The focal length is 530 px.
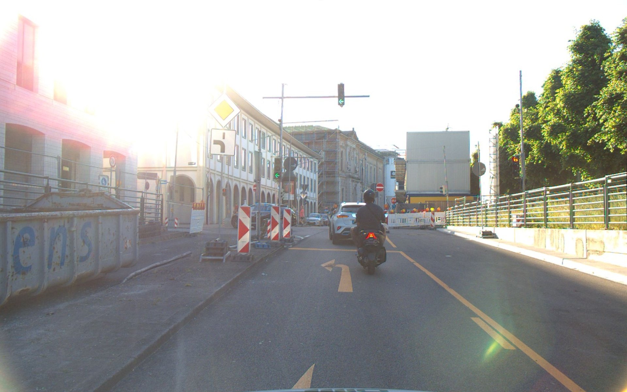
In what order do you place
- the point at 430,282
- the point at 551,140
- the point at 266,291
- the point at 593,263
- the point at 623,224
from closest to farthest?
the point at 266,291 < the point at 430,282 < the point at 593,263 < the point at 623,224 < the point at 551,140

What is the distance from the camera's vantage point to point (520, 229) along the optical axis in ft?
62.5

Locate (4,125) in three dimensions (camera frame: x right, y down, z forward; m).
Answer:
(-11.35, -2.31, 19.04)

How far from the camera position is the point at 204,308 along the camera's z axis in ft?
23.0

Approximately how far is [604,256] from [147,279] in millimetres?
10446

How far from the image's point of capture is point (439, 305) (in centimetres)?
779

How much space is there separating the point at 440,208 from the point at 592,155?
12.4 metres

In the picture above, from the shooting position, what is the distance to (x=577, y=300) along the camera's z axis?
8.43 meters

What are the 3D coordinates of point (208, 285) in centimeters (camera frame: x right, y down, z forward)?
(-176, 141, 846)

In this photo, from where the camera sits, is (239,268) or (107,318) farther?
(239,268)

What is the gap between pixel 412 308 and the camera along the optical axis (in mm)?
7504

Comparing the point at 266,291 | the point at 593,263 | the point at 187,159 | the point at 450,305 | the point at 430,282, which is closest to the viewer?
the point at 450,305

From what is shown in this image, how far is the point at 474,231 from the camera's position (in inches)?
1053

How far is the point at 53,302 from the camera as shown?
25.5 feet

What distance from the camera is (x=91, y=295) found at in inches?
322

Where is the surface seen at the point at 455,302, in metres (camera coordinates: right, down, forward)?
(2.09, 1.59, 8.05)

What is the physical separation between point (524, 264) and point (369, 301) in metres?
6.70

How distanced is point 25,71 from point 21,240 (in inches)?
684

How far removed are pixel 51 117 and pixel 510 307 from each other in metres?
20.4

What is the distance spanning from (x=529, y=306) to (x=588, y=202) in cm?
861

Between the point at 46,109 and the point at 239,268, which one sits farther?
the point at 46,109

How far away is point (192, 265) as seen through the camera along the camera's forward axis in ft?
35.8

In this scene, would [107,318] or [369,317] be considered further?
[369,317]
